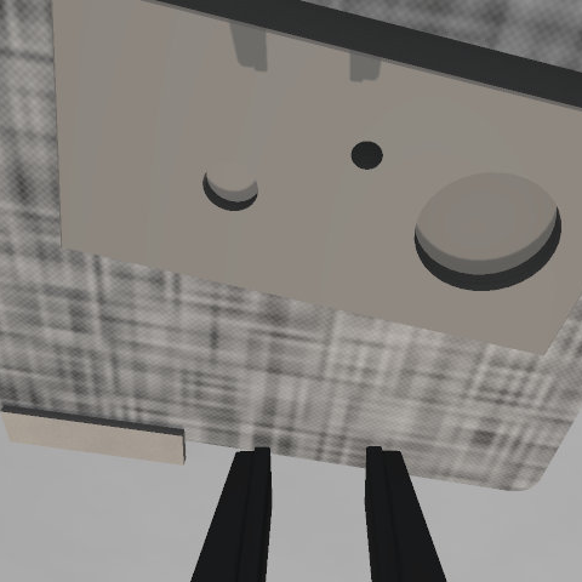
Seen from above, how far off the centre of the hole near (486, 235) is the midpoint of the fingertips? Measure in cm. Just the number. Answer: 3.2
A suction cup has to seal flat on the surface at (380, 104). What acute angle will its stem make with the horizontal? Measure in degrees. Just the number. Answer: 90
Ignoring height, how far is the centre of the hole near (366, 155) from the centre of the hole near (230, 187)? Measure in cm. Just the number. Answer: 3.1
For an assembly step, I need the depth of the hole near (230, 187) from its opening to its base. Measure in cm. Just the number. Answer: 0.4
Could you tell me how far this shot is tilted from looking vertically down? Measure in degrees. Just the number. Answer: 40
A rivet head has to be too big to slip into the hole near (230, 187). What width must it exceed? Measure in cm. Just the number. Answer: 1.2
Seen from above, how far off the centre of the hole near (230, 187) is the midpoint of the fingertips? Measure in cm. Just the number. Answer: 2.9
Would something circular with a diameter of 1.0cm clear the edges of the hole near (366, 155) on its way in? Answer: No.
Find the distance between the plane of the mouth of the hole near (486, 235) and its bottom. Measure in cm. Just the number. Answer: 0.6
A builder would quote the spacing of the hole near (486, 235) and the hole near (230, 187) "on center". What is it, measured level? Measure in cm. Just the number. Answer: 5.8
